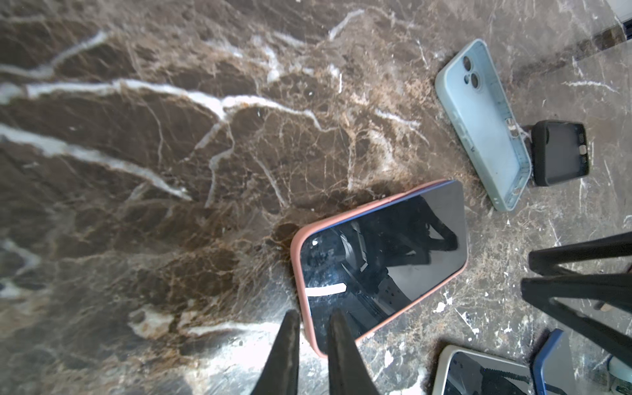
Which is farther from the fingertips of the gripper in this image, the small black case at column 560, row 153 or the pink phone case at column 382, row 260?
=> The small black case.
In image coordinates, is the pink phone case at column 382, row 260 located right or left of the empty light blue case at column 479, row 125?
=> Left.
Is the pink phone case at column 382, row 260 a place that the empty light blue case at column 479, row 125 reaches by moving closer to the camera or farther from the camera?
=> Closer.
To head to the pink phone case at column 382, row 260, should the empty light blue case at column 479, row 125 move down or up in the image?
=> Down.
